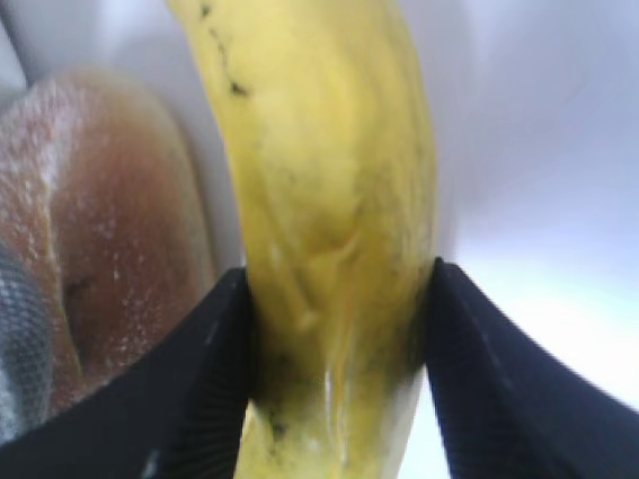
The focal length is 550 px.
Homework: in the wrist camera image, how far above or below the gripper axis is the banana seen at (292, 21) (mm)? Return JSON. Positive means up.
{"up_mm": 61}

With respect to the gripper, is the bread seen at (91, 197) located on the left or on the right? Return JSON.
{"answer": "left"}

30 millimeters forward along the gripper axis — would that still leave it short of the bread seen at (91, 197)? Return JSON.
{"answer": false}

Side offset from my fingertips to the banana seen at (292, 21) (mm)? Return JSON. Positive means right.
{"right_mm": -7}

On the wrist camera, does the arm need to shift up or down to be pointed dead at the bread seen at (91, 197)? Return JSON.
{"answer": "up"}

